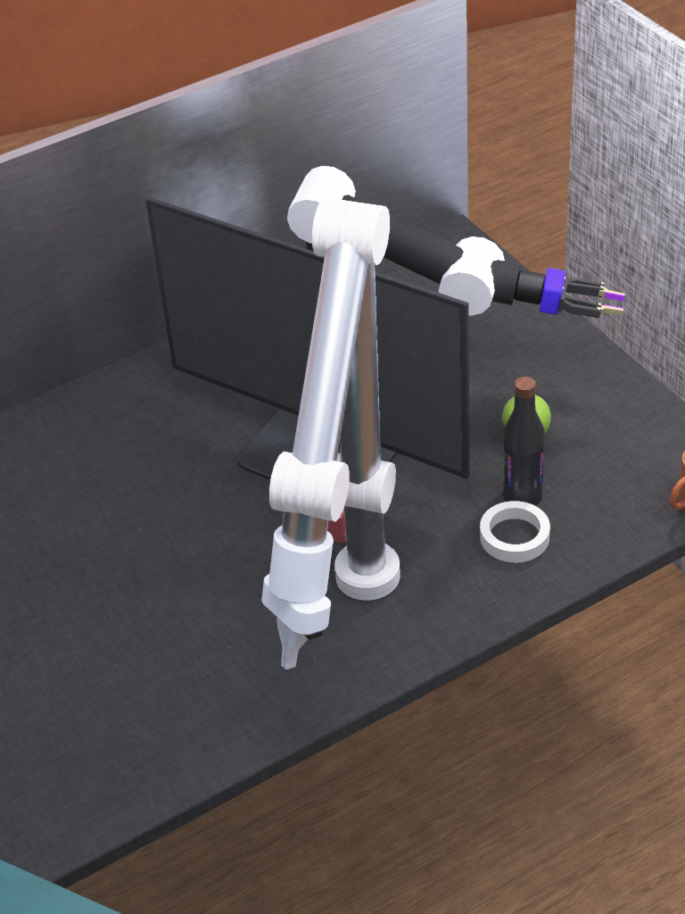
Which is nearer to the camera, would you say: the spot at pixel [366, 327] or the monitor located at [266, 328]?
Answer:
The spot at pixel [366, 327].
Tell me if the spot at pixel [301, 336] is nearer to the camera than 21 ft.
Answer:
Yes.
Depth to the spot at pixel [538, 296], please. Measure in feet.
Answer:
8.8 ft.
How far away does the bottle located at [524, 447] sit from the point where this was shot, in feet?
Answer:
8.5 ft.
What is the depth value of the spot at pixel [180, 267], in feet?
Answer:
8.7 ft.
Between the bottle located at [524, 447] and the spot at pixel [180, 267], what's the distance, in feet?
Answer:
1.9 ft.
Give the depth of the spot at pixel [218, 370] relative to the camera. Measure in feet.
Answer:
9.1 ft.
